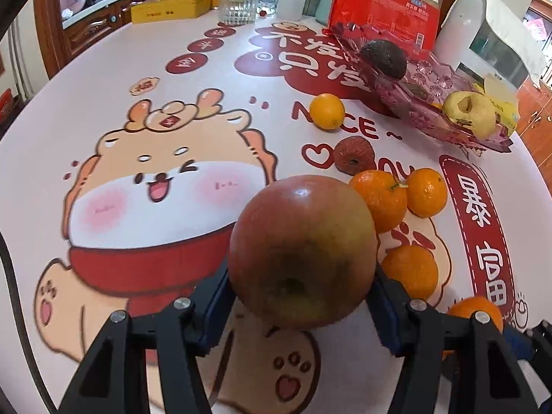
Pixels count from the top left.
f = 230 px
width of the apple near (303, 247) in scene (cm): 5.5
nearer the camera, the apple near (303, 247) or the small orange near (384, 194): apple
the small orange near (384, 194) → the apple near (303, 247) length (cm): 8.6
